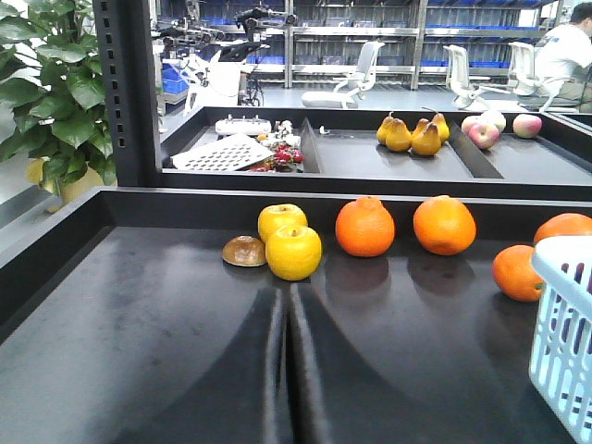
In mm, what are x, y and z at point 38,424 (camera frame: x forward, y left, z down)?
(453, 240, 216)

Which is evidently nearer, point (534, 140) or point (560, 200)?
point (560, 200)

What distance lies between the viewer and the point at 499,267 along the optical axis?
655 millimetres

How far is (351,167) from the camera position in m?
1.21

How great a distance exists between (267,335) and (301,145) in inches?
52.95

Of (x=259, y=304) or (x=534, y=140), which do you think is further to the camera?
(x=534, y=140)

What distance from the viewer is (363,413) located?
6.4 cm

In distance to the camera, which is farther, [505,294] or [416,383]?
[505,294]

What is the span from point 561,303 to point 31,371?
55.4cm

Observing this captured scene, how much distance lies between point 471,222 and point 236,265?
38.8 cm

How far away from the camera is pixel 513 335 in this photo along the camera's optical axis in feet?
1.91

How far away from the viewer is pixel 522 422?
0.46m

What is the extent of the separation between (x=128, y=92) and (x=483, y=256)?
68.8cm

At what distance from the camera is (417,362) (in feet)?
1.76

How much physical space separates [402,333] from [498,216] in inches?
13.96

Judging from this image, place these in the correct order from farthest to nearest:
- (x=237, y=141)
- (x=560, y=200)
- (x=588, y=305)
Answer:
(x=237, y=141) → (x=560, y=200) → (x=588, y=305)

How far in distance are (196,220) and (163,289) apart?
0.21 meters

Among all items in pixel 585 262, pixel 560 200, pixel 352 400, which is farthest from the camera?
pixel 560 200

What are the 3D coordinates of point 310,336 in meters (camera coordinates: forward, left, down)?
(0.089, -0.005, 0.026)

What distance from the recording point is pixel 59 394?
48.9cm

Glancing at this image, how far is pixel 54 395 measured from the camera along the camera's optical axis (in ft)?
1.60

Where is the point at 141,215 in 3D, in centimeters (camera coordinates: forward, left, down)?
(86.5, 26.9, 2.1)

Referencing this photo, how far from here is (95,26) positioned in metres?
0.79
